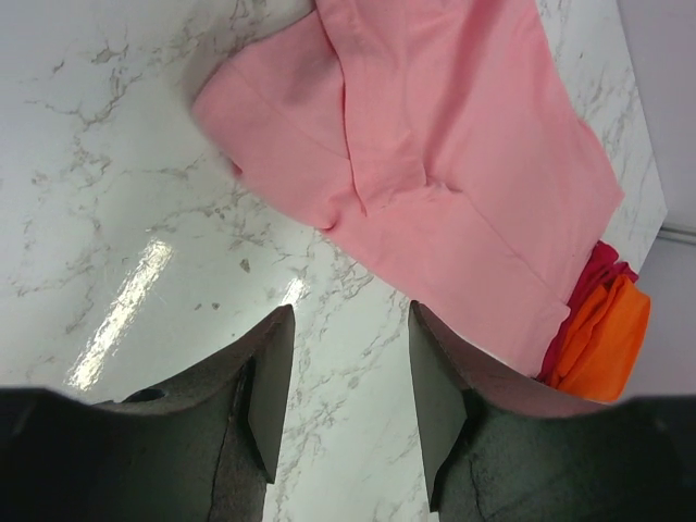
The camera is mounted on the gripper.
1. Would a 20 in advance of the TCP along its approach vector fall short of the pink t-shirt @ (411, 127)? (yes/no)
no
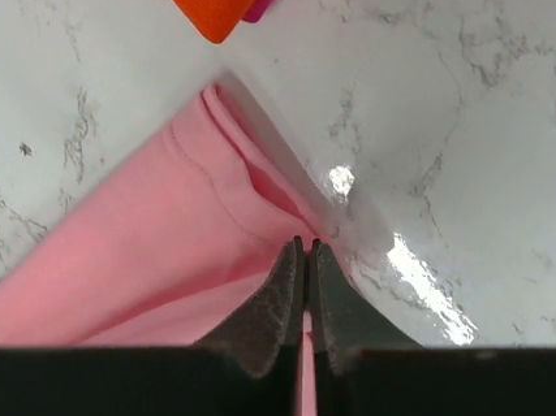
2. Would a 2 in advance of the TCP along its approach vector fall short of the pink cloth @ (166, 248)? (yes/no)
no
